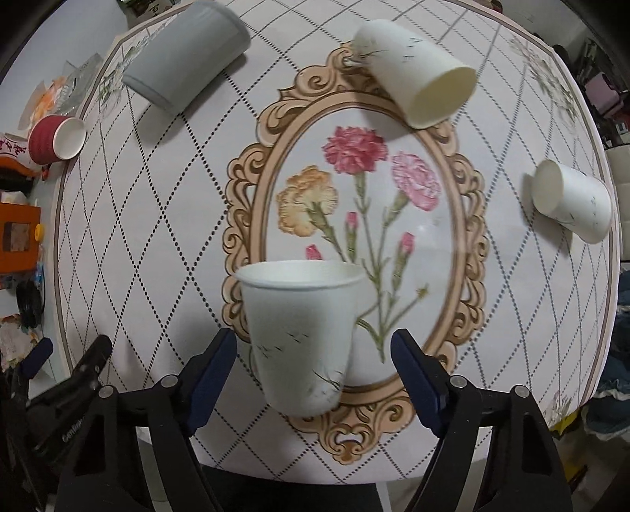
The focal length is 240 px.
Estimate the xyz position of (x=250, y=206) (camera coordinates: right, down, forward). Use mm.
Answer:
(-48, -46, 176)

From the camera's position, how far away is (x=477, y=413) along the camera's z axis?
52mm

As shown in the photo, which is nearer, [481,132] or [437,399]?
[437,399]

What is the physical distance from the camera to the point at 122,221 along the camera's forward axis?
186 mm

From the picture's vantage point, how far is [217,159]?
0.18 m

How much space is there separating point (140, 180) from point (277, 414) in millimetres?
256

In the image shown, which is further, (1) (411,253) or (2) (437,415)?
(1) (411,253)

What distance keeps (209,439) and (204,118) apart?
1.040 ft

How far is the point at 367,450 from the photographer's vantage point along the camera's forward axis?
6.95 inches

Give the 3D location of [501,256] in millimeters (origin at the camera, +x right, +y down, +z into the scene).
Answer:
(161, -9, 162)

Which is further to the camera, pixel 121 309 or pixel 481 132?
pixel 121 309

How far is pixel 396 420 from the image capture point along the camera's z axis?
174 mm

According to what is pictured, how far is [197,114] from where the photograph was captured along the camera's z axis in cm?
17.6

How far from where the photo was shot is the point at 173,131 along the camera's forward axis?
17.9 centimetres

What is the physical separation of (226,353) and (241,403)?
12.1 centimetres

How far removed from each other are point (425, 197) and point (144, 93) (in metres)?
0.24

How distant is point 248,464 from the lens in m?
0.19
